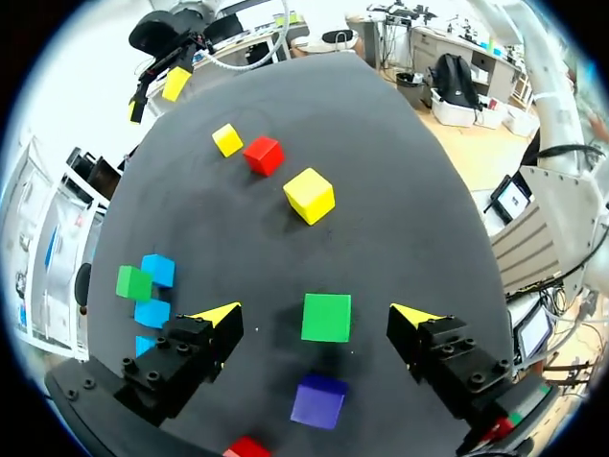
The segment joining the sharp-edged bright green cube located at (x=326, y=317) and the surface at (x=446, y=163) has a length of 20.6 cm.
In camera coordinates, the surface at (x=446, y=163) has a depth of 17.9 cm.
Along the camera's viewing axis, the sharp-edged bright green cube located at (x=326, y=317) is 11.5 cm out.
